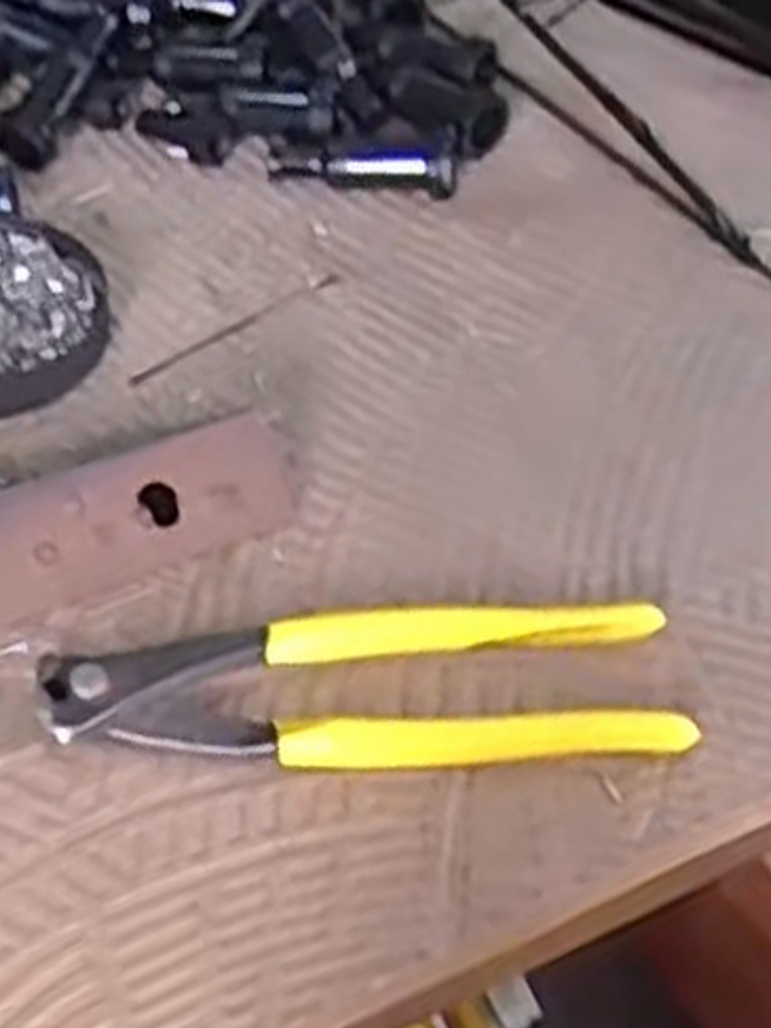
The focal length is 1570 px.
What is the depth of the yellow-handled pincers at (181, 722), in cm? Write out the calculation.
Endpoints: (48, 730), (692, 718)
Actual size: about 16.9 cm
Size in pixels = sqrt((692 - 48)^2 + (730 - 718)^2) = 644 px
Depth = focal length * actual size / size in pixels = 1570 * 16.9 / 644 = 41.2 cm
